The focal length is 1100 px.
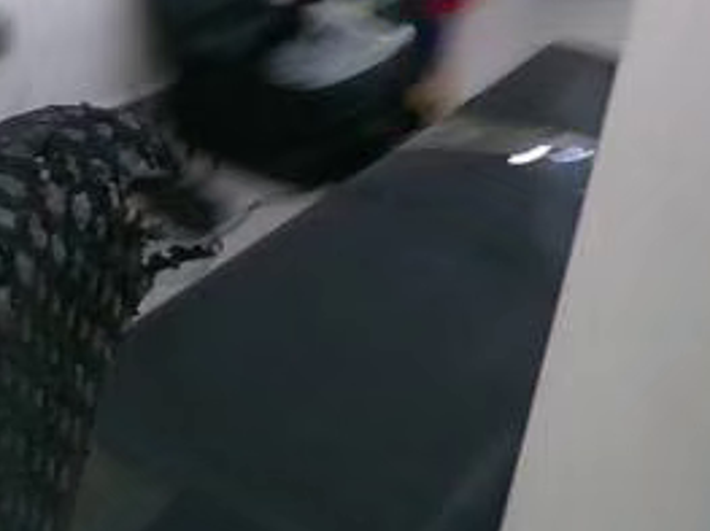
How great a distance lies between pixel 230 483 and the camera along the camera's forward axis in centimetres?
37.0

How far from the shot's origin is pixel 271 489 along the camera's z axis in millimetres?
370

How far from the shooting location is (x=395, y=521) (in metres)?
0.367

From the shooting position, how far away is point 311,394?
1.358 feet

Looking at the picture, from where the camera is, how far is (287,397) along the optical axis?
41.0 cm

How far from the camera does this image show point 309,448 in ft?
1.275

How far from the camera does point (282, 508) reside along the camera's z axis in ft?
1.194

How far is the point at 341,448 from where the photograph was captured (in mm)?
391
